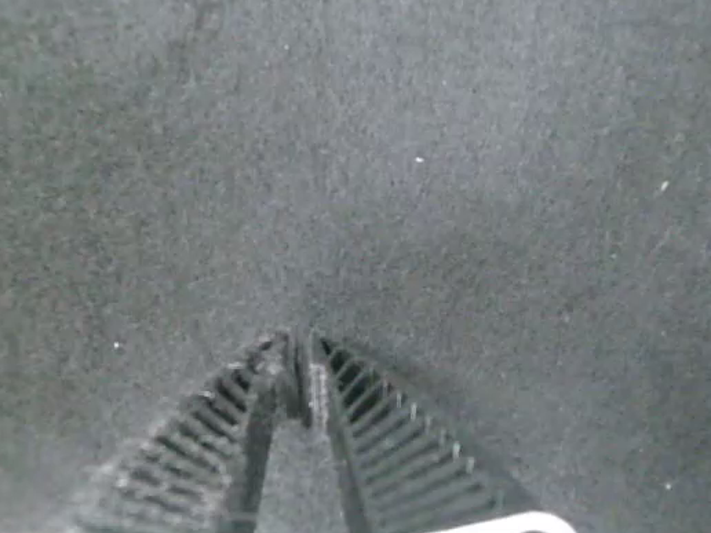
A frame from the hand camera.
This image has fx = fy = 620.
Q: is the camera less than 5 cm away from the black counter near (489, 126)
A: No.
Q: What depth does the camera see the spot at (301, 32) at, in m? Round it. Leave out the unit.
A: 0.12
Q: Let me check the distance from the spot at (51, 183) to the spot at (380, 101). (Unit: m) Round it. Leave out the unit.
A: 0.07
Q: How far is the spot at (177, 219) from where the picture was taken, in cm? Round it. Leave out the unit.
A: 12
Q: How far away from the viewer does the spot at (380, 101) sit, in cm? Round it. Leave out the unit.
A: 12
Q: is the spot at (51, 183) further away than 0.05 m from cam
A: Yes.
